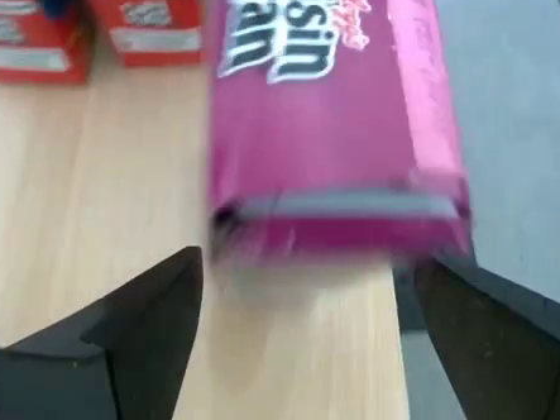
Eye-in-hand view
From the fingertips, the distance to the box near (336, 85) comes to 0.060 m.
